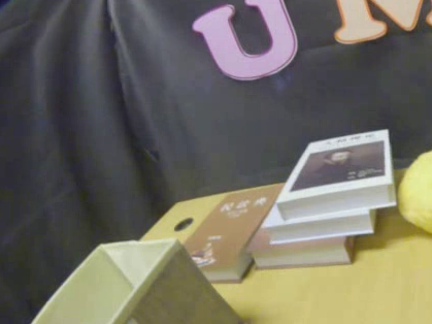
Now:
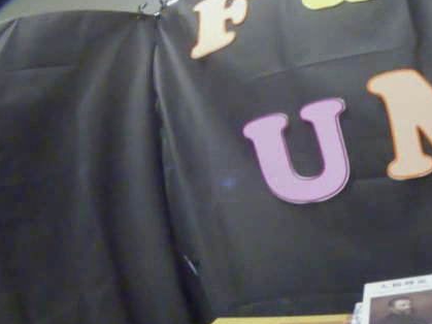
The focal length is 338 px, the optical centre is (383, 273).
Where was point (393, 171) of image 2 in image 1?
[341, 36]
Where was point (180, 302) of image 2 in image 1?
[140, 194]
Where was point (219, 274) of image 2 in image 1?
[178, 163]
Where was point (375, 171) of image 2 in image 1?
[324, 40]
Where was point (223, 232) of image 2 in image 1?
[179, 124]
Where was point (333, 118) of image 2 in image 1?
out of view
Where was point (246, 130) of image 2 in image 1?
[195, 25]
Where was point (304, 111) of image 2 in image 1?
out of view
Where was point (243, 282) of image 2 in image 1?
[203, 170]
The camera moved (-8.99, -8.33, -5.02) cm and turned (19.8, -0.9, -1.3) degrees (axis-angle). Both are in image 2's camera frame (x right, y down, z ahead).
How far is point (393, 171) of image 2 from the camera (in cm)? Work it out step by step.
In image 1: (341, 36)
Lens distortion: too large to triangulate
Depth ≈ 78.2 cm
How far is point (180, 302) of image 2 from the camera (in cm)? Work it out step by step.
In image 1: (140, 194)
Lens distortion: too large to triangulate
Depth ≈ 96.2 cm
